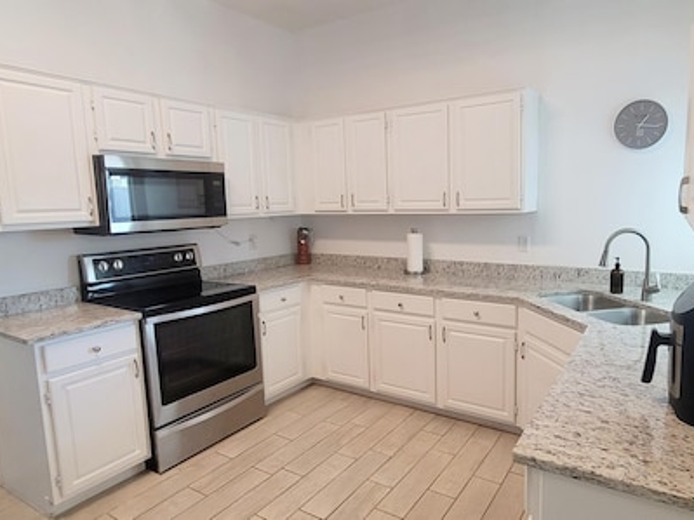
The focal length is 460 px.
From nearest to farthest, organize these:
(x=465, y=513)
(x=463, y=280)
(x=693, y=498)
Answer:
(x=693, y=498)
(x=465, y=513)
(x=463, y=280)

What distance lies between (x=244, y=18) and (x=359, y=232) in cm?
194

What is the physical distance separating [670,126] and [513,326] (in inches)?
58.4

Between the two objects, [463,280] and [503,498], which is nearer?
[503,498]

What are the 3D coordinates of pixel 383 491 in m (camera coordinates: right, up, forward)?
(0.20, -1.18, 2.35)

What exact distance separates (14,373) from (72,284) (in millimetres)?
660

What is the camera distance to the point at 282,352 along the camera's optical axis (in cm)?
344

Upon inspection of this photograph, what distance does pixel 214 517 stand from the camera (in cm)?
227

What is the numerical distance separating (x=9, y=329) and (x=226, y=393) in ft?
3.81

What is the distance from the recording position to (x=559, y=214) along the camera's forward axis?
2.98 m

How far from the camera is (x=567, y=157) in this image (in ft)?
9.51

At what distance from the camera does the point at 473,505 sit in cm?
218

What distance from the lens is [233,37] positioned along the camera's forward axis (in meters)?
3.76

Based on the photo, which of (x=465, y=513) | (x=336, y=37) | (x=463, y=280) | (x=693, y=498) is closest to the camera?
(x=693, y=498)

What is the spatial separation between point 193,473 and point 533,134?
2848mm

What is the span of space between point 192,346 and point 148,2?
231 centimetres

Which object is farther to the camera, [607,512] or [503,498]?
[503,498]

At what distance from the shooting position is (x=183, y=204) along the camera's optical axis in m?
3.03

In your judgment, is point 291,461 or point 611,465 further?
point 291,461

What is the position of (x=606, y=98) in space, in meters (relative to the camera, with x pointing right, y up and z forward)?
(1.62, 1.01, 2.71)

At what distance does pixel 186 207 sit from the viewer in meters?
3.05

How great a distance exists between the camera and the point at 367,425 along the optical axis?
10.1 feet

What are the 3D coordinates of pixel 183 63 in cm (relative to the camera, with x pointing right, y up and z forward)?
(-115, 141, 347)
